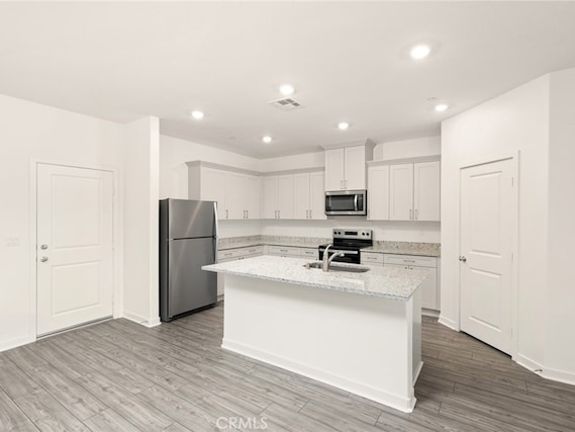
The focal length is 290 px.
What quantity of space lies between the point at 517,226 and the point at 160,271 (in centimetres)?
426

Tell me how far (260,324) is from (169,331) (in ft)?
4.78

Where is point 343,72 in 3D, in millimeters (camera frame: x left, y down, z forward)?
(-498, -1277, 2606)

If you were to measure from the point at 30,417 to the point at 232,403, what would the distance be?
1415 millimetres

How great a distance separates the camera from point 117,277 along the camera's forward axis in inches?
168

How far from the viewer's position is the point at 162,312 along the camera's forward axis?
4.07 metres

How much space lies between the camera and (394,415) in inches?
82.0

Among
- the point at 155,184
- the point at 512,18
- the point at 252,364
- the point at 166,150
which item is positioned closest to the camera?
the point at 512,18

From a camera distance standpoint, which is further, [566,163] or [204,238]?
[204,238]

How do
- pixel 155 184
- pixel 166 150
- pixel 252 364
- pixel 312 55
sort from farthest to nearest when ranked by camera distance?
pixel 166 150 → pixel 155 184 → pixel 252 364 → pixel 312 55

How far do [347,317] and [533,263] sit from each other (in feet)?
6.10

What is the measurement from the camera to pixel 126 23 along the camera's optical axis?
6.55ft

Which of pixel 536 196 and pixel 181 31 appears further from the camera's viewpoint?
pixel 536 196

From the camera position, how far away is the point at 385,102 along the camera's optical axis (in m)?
3.29

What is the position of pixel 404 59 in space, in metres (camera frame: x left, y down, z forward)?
(-0.95, -1.27, 2.35)

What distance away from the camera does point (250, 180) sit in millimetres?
6039

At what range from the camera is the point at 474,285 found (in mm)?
3342

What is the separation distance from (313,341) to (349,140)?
3.41 m

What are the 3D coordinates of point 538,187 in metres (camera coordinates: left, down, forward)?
(-2.30, -0.26, 2.61)

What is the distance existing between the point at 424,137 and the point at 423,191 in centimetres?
93

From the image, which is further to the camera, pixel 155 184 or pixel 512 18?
pixel 155 184

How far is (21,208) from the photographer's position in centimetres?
339

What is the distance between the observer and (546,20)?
1.85 m
